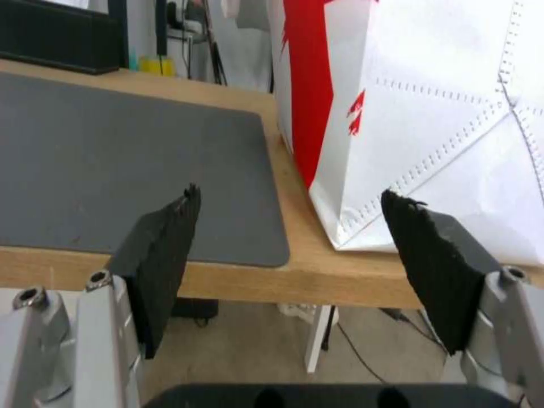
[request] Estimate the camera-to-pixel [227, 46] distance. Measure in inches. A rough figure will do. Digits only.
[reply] 103
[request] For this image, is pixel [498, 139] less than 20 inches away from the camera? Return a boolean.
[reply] True
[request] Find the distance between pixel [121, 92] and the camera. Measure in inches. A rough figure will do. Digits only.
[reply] 20
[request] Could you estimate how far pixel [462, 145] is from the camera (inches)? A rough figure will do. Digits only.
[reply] 7
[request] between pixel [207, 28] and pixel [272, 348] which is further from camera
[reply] pixel [207, 28]
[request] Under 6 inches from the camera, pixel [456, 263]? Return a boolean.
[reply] True
